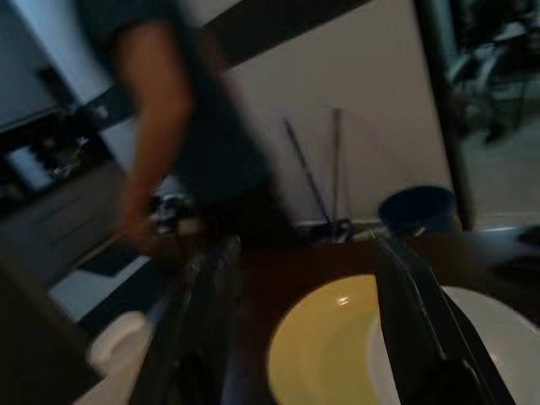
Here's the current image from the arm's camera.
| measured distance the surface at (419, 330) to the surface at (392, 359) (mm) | 20 |
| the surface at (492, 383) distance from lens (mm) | 62 |
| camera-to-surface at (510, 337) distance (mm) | 307 |
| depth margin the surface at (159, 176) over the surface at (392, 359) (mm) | 618 |
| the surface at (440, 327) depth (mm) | 69 |
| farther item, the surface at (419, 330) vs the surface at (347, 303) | surface at (347, 303) |
